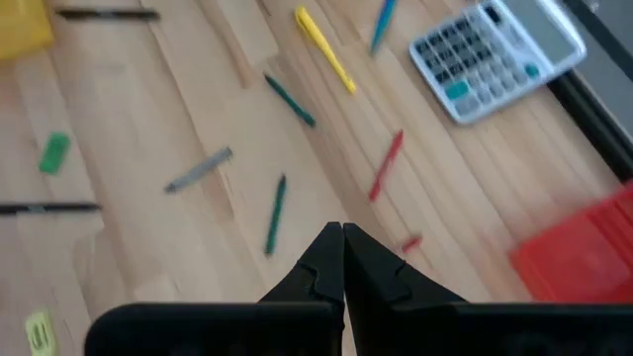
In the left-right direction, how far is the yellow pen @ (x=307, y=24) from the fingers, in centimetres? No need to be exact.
left 2 cm
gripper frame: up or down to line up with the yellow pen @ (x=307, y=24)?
up
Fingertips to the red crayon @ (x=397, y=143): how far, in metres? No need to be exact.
0.27 m
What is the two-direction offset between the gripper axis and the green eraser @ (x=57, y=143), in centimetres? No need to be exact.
left 32 cm; down 4 cm
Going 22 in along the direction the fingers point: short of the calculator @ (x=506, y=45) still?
no
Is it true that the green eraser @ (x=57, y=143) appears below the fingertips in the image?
no
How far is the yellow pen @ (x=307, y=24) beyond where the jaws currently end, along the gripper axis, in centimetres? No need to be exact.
34 cm
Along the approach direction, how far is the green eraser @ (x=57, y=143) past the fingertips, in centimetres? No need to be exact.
28 cm
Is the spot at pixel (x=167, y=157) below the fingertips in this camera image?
no
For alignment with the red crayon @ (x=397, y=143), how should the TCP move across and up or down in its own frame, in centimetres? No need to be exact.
right 8 cm; down 3 cm
